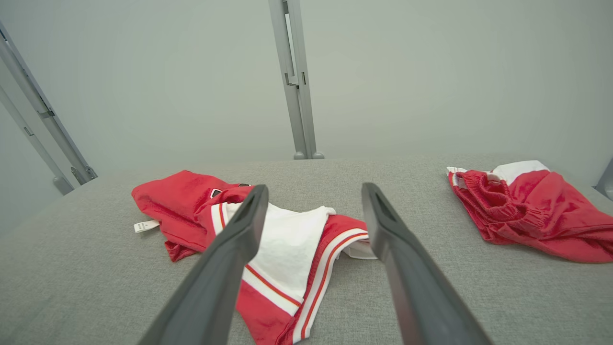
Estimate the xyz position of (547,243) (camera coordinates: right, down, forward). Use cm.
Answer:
(26.0, 7.7, 24.1)

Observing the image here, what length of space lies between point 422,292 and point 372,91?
27.28 inches

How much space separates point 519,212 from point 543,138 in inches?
24.92

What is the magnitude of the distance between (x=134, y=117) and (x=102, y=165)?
0.36 metres

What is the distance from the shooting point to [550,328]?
0.19m

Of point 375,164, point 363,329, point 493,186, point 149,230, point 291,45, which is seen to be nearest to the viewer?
point 363,329

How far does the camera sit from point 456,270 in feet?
0.80

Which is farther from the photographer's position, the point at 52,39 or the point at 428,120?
the point at 52,39

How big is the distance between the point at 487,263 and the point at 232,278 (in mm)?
287

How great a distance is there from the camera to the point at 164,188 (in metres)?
0.36

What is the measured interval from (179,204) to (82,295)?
0.511 feet

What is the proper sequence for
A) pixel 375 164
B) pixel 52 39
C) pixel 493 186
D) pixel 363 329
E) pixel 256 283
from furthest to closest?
pixel 52 39 > pixel 375 164 > pixel 493 186 > pixel 256 283 > pixel 363 329

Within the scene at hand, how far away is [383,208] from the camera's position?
0.303 ft

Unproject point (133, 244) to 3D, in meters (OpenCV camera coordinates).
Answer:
(-0.253, 0.107, 0.341)

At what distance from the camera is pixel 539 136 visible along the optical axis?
65.6 cm

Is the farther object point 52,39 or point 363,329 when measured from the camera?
point 52,39

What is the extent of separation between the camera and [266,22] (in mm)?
647

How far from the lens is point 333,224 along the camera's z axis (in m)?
0.27

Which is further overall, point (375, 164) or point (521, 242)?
point (375, 164)

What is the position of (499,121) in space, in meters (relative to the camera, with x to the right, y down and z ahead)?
(0.555, -0.143, 0.659)

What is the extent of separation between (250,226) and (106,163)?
1.30 meters

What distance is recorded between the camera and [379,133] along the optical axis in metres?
0.74

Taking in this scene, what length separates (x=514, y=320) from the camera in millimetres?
198
